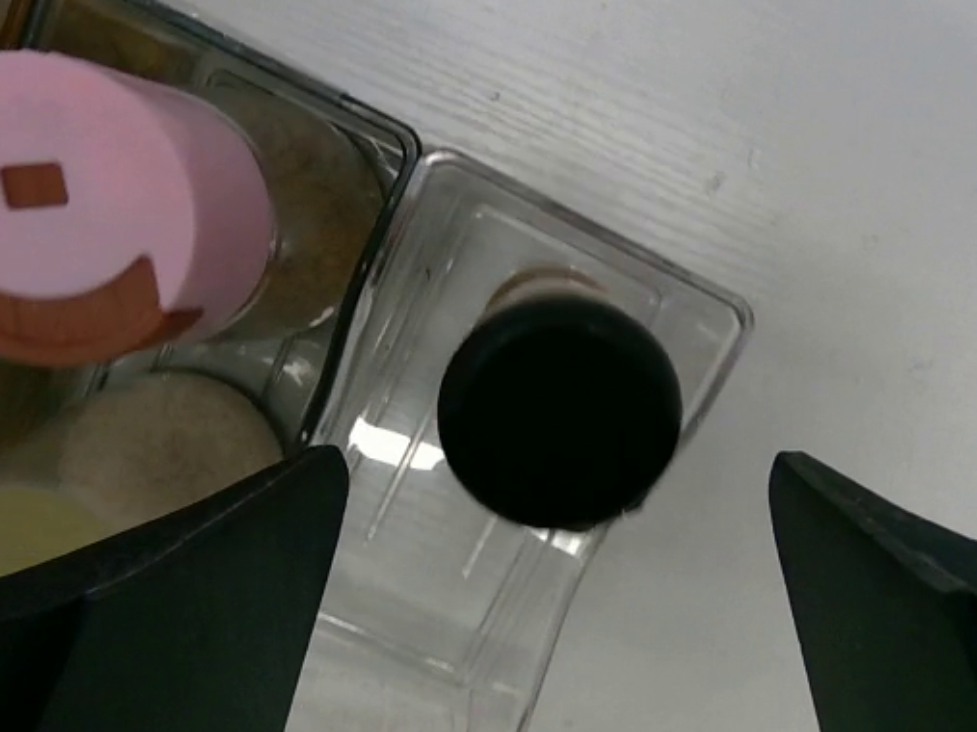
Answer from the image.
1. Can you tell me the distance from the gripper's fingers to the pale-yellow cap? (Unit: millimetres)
The pale-yellow cap sits 101 mm from the gripper's fingertips.
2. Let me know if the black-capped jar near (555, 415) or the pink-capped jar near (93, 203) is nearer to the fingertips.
If you compare the black-capped jar near (555, 415) and the pink-capped jar near (93, 203), the one nearest the gripper jaws is the black-capped jar.
